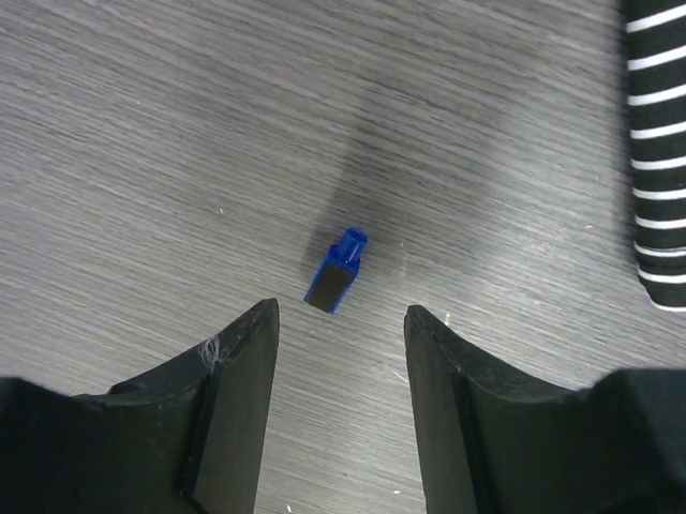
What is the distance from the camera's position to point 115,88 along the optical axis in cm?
14.4

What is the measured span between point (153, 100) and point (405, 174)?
0.091 metres

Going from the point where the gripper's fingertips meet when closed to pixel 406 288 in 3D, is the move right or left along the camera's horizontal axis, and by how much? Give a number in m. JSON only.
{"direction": "right", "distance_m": 0.027}

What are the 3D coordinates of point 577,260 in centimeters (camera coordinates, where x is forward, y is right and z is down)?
(15.2, 8.5, 0.1)

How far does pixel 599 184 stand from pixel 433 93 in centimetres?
6.3

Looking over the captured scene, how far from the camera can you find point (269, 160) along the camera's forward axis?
14.9cm

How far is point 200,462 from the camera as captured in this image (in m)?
0.071

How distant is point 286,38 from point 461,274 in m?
0.102

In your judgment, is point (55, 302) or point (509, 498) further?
point (55, 302)

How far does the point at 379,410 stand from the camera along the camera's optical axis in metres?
0.202

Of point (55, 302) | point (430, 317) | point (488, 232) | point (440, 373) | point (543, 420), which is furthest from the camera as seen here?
point (55, 302)

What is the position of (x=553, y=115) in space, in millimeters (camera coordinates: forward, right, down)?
(130, 65, -45)

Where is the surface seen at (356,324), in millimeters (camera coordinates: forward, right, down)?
(179, 6, 28)

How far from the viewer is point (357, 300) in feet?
0.567

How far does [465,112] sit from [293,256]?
0.268 feet

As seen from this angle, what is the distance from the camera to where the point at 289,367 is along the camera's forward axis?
0.196 m

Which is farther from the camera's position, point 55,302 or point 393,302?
point 55,302

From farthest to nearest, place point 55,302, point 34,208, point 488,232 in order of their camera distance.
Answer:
1. point 55,302
2. point 34,208
3. point 488,232

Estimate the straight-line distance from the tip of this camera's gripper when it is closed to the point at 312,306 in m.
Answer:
0.030

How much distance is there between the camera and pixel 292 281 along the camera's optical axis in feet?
0.566

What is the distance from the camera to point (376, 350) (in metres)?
0.185

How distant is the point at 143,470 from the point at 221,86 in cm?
11.9

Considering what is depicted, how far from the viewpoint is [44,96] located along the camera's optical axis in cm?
14.8

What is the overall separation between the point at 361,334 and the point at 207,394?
0.366ft

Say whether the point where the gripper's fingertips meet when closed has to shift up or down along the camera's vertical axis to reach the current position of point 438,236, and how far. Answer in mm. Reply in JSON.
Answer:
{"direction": "up", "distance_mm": 25}

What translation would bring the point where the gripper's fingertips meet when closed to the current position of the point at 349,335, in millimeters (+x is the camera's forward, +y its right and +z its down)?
(33, 5, 16)

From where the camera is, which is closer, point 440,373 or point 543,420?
point 543,420
